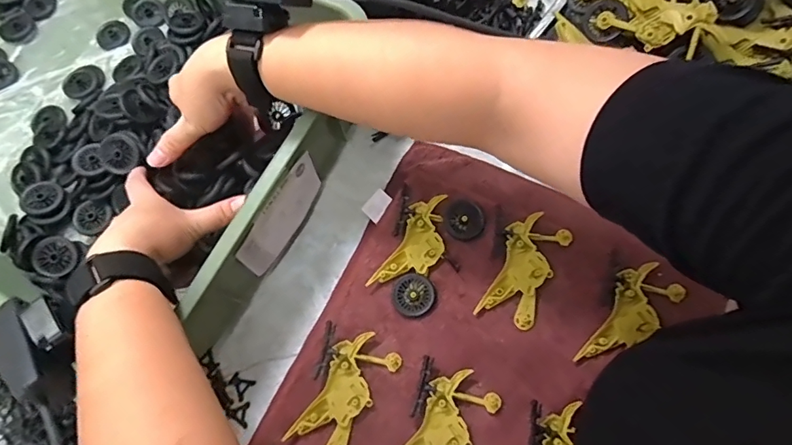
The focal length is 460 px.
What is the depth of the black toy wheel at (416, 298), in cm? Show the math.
Edge pixels: (413, 272), (413, 318)
Physical span ~ 4.1 cm
Span in the image = 318 - 272 = 46 px
Distance = focal length * physical span / span in the image = 460 * 4.1 / 46 = 41.0 cm
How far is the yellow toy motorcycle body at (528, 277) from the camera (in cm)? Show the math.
Edge pixels: (564, 229), (519, 329)
Physical span ~ 9.8 cm
Span in the image = sqrt((564 - 519)**2 + (329 - 229)**2) = 110 px
Distance = focal length * physical span / span in the image = 460 * 9.8 / 110 = 41.0 cm
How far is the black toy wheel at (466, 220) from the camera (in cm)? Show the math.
Edge pixels: (464, 199), (464, 241)
Physical span ~ 3.9 cm
Span in the image = 241 - 199 = 42 px
Distance = focal length * physical span / span in the image = 460 * 3.9 / 42 = 42.7 cm
